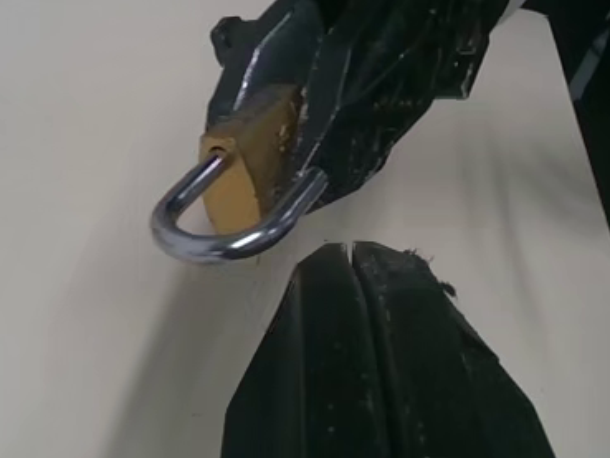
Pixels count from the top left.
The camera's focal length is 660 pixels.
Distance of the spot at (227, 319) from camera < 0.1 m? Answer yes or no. no
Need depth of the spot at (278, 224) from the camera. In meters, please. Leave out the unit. 0.098
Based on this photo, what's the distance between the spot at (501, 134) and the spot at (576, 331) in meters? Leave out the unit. 0.142
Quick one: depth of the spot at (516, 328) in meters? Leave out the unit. 0.248
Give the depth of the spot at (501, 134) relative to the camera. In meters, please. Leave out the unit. 0.360
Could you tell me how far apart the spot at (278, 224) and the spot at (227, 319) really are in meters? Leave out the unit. 0.131
